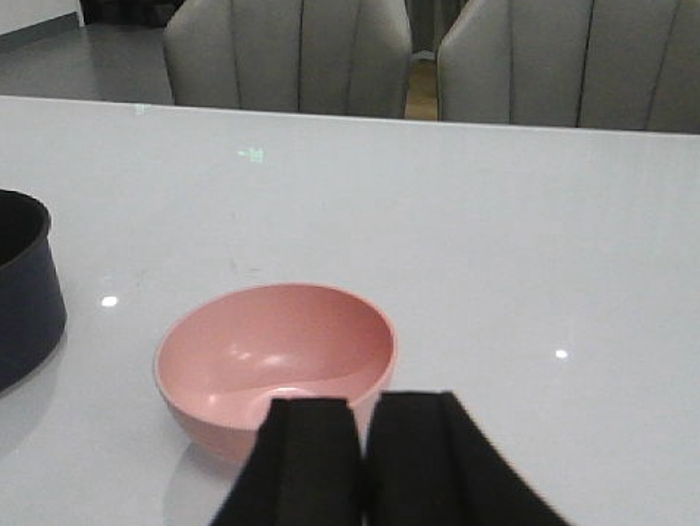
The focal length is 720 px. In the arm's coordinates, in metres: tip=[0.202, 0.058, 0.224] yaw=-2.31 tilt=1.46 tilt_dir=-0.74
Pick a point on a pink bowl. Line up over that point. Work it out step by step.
Pink bowl: at (283, 341)
Spot straight below the gripper: (364, 450)
Error right in the picture ≈ -0.057 m
Error up in the picture ≈ 0.294 m
Picture right, in the arm's axes = (cos(yaw), sin(yaw)) = (cos(-2.31), sin(-2.31)) = (-0.674, -0.739)
Picture up, in the arm's axes = (-sin(yaw), cos(yaw)) = (0.739, -0.674)
Move = error right × picture right + error up × picture up = -0.057 × (-0.674, -0.739) + 0.294 × (0.739, -0.674) = (0.256, -0.156) m
Goal = tip + move = (0.202, 0.058) + (0.256, -0.156) = (0.458, -0.098) m
Length of the move = √(0.256² + (-0.156)²) = 0.300 m
Lined up to begin with (within 0.02 m)? 0.300 ≥ 0.02, so no
